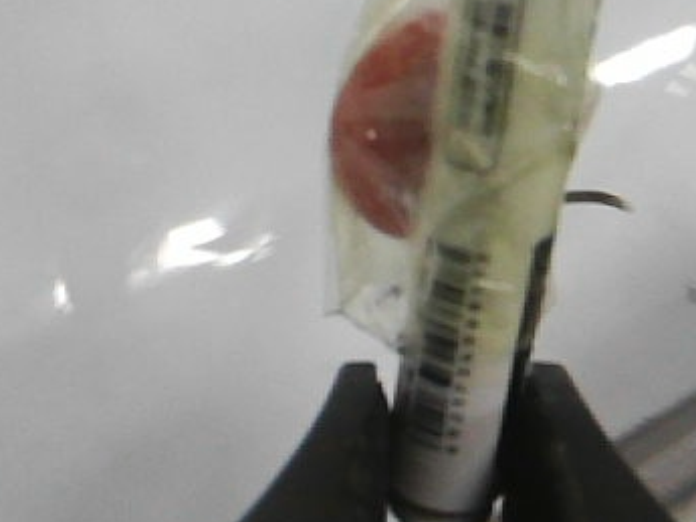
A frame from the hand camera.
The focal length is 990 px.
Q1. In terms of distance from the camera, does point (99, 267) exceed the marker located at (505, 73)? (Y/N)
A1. Y.

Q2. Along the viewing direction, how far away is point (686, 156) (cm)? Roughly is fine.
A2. Approximately 23 cm.

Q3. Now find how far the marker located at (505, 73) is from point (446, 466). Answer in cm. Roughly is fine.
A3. Approximately 4 cm.

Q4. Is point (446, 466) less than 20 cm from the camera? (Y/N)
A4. Y.

